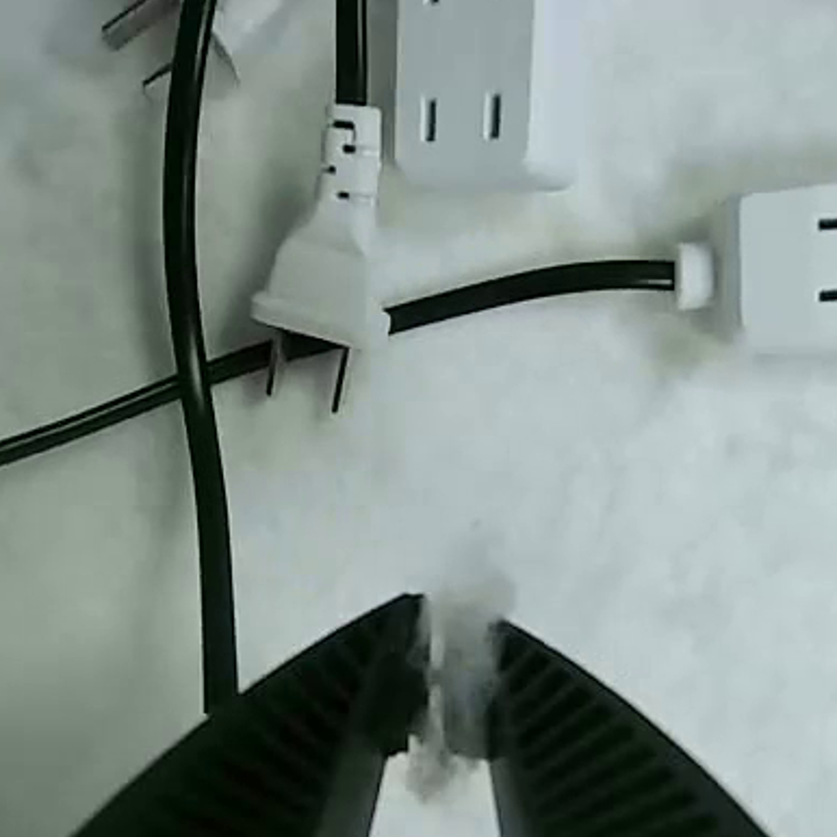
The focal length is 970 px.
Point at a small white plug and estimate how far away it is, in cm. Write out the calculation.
Position in the image: (324, 298)
Opposite edges: (315, 336), (372, 109)
Size in pixels = sqrt((372 - 315)^2 + (336 - 109)^2) = 234 px
Real size: about 3.8 cm
Distance from the camera = focal length * real size / size in pixels = 970 * 3.8 / 234 = 15.8 cm
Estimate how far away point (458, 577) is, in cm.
18.8
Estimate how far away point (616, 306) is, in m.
0.18
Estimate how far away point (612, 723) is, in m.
0.11
